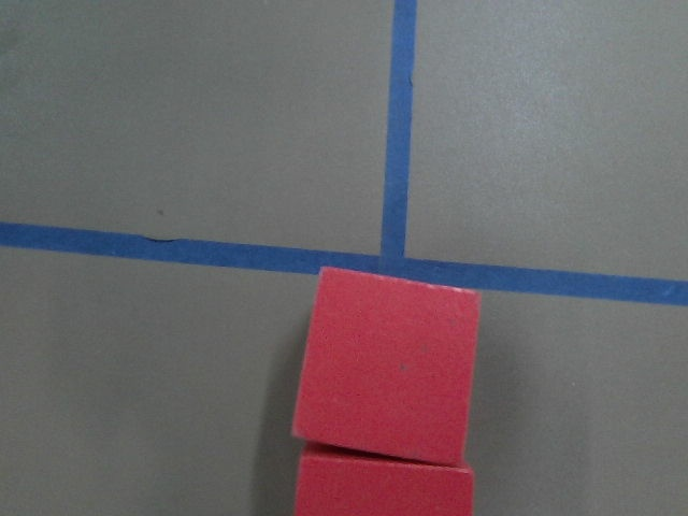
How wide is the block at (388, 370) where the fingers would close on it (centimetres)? About 4.9 centimetres, judging by the image.
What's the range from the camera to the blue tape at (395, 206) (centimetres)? It's about 20.5 centimetres away.
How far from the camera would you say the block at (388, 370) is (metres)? Around 0.146 metres.
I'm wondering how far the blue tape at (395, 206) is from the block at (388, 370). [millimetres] I'd say 80 millimetres.
